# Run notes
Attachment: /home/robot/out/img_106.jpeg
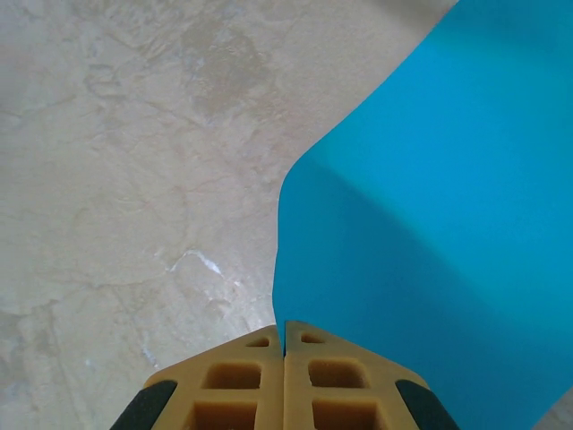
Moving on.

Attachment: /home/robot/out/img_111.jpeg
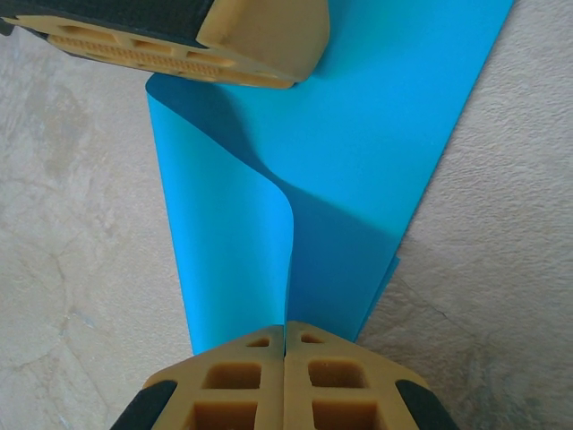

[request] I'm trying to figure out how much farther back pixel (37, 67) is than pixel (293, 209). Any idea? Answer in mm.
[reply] 95 millimetres
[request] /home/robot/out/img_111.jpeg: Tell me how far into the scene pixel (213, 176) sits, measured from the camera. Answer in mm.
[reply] 113 millimetres
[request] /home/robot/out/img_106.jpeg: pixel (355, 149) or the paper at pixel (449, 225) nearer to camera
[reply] the paper at pixel (449, 225)
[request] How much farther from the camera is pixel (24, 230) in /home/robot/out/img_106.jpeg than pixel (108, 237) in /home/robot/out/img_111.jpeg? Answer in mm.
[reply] 66 millimetres
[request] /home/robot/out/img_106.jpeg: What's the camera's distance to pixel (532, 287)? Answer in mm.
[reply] 97 millimetres
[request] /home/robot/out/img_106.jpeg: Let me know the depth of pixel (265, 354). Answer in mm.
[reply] 74 millimetres
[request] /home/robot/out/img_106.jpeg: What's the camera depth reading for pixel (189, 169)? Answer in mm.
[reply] 168 millimetres
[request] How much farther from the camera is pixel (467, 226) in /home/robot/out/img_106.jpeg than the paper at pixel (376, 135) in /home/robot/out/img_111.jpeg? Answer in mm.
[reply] 22 millimetres
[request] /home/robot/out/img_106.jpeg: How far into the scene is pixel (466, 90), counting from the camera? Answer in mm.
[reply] 120 millimetres
